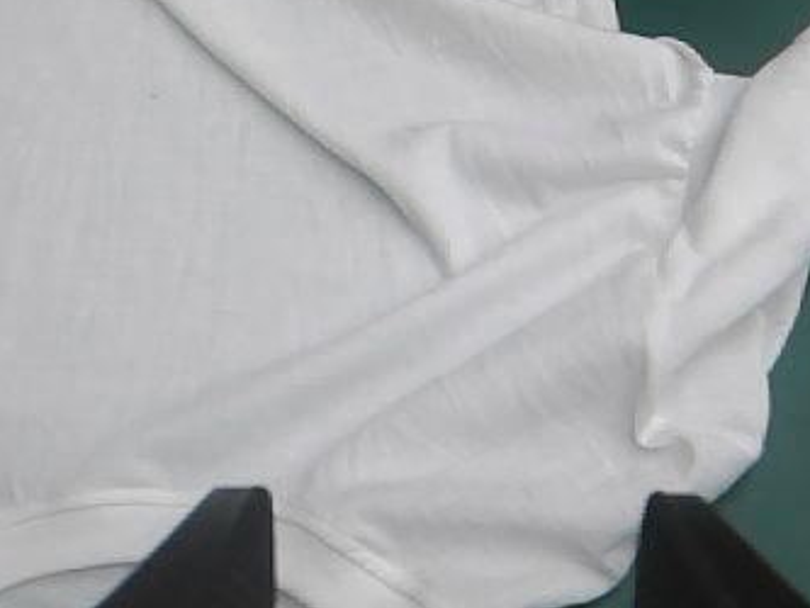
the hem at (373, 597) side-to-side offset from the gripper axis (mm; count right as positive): -22
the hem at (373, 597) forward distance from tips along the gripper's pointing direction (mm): 190
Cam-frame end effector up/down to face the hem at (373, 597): down
